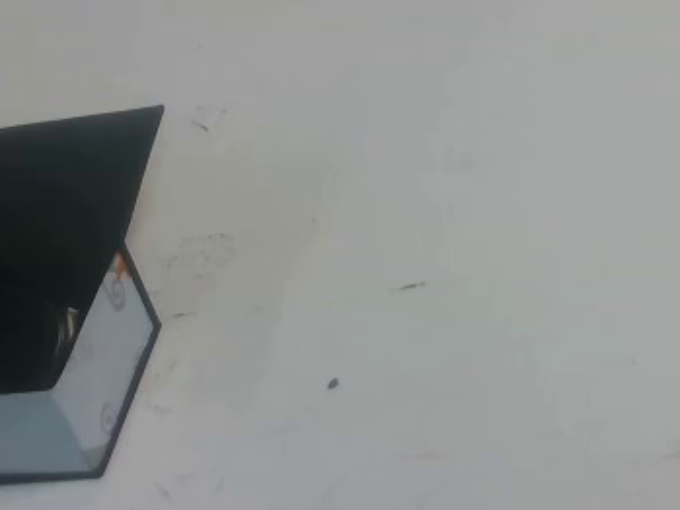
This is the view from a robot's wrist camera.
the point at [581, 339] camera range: 34.3 cm
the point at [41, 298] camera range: 36.6 cm
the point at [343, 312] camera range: 38.5 cm
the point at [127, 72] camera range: 57.2 cm
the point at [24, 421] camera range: 34.0 cm
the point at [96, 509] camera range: 34.1 cm
